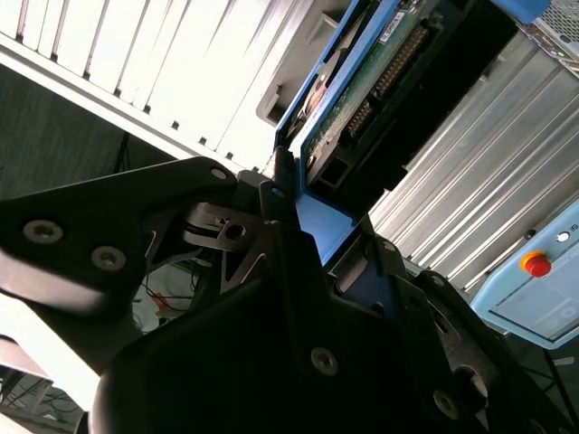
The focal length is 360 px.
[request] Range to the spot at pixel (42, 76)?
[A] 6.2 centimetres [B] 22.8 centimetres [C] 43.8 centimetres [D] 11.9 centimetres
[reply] [C] 43.8 centimetres
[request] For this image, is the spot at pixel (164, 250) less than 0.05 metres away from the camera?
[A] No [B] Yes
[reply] [A] No
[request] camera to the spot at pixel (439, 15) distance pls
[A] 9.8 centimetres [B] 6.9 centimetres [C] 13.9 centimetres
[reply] [A] 9.8 centimetres
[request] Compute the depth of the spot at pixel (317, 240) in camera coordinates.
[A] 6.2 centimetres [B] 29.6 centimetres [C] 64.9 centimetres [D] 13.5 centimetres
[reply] [D] 13.5 centimetres
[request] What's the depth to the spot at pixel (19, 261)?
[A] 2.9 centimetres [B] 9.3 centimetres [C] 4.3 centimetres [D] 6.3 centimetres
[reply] [D] 6.3 centimetres
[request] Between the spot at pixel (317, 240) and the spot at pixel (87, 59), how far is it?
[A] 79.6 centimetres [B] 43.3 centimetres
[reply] [B] 43.3 centimetres
